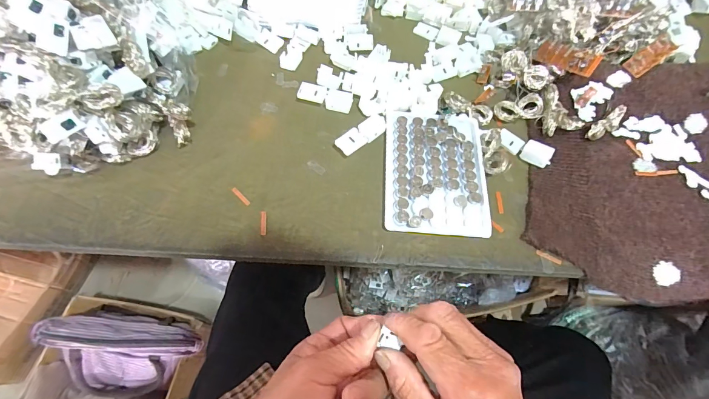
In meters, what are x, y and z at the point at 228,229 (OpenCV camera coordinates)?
(-0.108, 0.026, 0.295)

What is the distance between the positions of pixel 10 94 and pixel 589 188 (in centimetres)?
51.0

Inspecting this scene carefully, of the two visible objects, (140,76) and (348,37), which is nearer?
(140,76)

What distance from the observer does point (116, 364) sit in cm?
71.7

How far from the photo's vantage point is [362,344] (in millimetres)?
237

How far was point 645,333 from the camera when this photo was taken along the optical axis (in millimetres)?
795

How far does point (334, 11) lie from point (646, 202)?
38.2 centimetres

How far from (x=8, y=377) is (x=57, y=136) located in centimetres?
87.2

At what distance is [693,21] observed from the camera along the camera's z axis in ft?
1.554

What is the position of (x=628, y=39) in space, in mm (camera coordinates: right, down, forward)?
(316, -185, 398)

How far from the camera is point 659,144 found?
0.355m

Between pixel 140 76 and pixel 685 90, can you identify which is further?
pixel 685 90

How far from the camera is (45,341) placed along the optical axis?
63.3cm

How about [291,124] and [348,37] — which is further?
[348,37]

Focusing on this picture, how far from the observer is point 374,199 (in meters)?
0.316

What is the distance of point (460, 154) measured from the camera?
33.4 centimetres

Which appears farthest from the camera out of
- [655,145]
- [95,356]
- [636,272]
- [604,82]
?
[95,356]

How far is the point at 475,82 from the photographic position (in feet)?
1.265

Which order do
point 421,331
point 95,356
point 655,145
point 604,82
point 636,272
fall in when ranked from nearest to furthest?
point 421,331 < point 636,272 < point 655,145 < point 604,82 < point 95,356

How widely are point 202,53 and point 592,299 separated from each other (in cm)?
100.9

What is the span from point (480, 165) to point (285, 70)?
0.228 metres

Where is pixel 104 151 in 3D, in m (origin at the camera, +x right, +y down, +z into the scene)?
(-0.217, -0.042, 0.300)

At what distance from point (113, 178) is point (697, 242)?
0.527 metres
